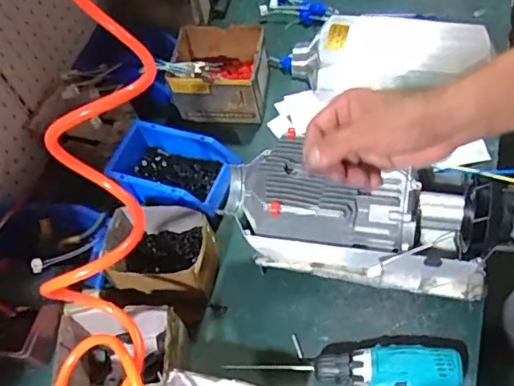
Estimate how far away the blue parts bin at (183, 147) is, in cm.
86.5
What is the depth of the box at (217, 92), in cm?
96.1
